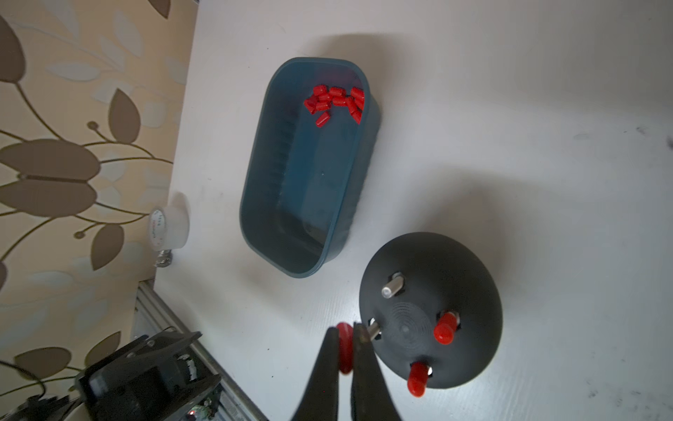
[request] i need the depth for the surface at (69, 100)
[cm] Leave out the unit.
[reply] 48.1
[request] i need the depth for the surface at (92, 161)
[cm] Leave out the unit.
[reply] 53.1
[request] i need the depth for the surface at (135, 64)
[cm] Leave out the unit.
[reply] 54.5
